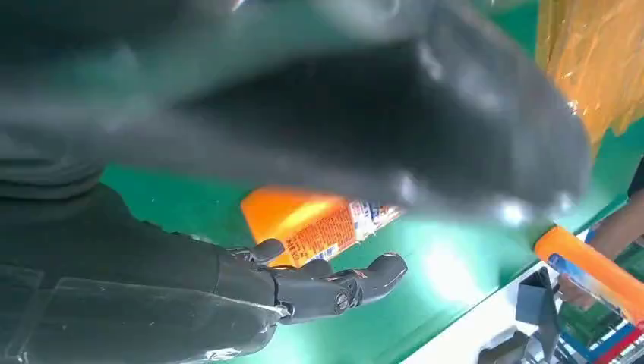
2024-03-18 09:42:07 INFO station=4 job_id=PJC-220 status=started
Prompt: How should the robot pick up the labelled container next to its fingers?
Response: Grip it gently but firmly around its body

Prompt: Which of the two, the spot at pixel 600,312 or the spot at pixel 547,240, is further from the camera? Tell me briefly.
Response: Probably the spot at pixel 600,312.

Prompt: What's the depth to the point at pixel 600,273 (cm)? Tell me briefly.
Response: That's 55.6cm.

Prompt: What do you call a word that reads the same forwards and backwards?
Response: A palindrome

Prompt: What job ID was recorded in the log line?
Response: PJC-220

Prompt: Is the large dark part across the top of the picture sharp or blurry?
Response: Blurry

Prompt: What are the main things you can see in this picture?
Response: Black robot fingers, orange bottles, clear orange plastic, green surface

